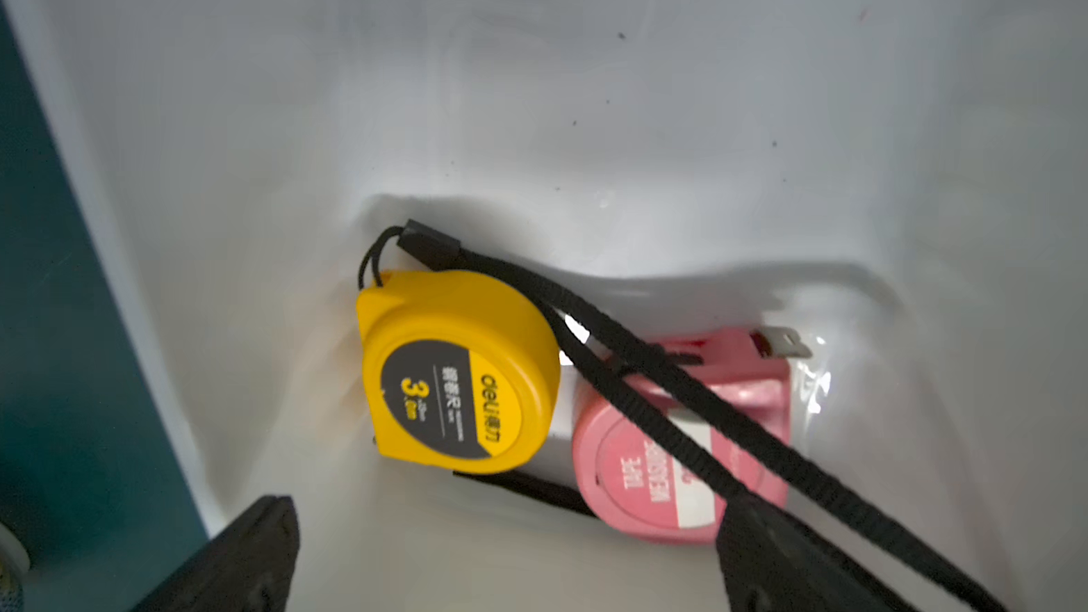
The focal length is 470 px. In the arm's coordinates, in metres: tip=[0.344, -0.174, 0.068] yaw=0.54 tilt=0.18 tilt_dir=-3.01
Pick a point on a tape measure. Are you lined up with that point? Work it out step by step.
Tape measure: at (463, 373)
Going straight down, the gripper lands at: (526, 426)
Gap right in the image ≈ -0.017 m
Gap up in the image ≈ 0.014 m
Image right, in the arm's axes = (cos(yaw), sin(yaw)) = (cos(0.54), sin(0.54)) = (0.858, 0.514)
Image up, in the arm's axes = (-sin(yaw), cos(yaw)) = (-0.514, 0.858)
Move = gap right * image right + gap up * image up = -0.017 * (0.858, 0.514) + 0.014 * (-0.514, 0.858) = (-0.022, 0.003) m
New position = tip + move = (0.344, -0.174) + (-0.022, 0.003) = (0.322, -0.171) m
Length of the move = sqrt((-0.022)^2 + 0.003^2) = 0.022 m
Lined up (within 0.02 m)? 0.022 >= 0.02, so no
